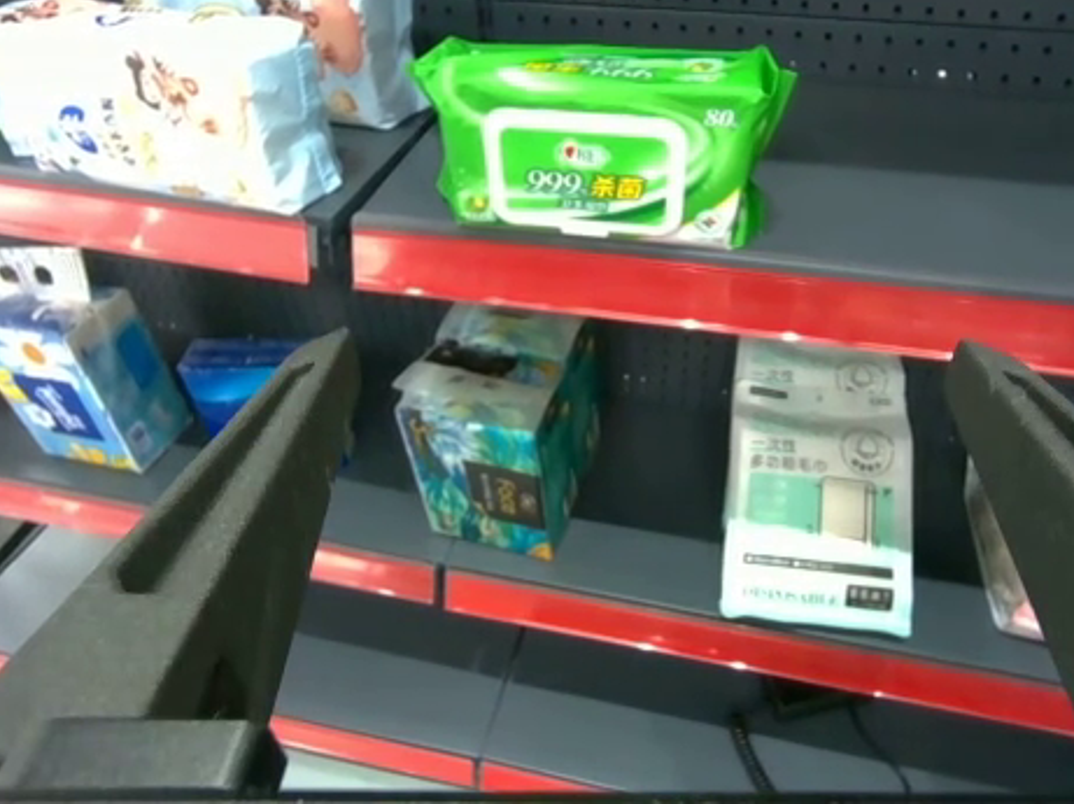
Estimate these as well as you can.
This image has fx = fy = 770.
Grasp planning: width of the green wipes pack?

10.8 centimetres

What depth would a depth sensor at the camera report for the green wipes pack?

41.6 centimetres

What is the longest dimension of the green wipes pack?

18.1 centimetres

